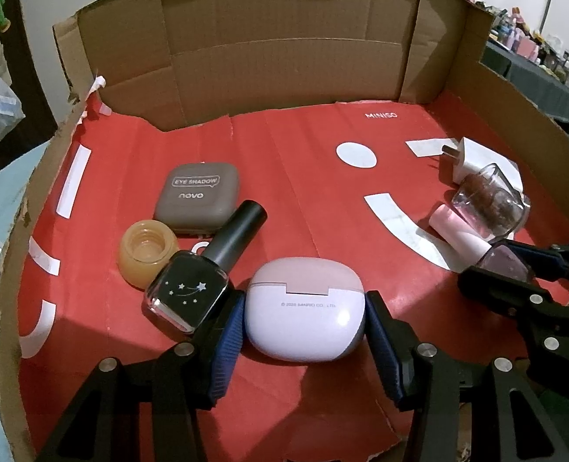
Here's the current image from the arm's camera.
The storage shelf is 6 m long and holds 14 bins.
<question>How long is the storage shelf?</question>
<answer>6 m</answer>
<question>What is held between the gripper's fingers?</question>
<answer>A rounded lilac case</answer>
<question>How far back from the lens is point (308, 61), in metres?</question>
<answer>0.20 meters.</answer>
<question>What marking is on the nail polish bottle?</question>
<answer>It has small white stars joined by a thin line.</answer>
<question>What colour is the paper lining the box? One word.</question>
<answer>Red</answer>
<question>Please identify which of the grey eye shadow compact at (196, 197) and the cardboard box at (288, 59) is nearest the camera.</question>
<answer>The grey eye shadow compact.</answer>
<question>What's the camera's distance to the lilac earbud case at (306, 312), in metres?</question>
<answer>0.10 meters.</answer>
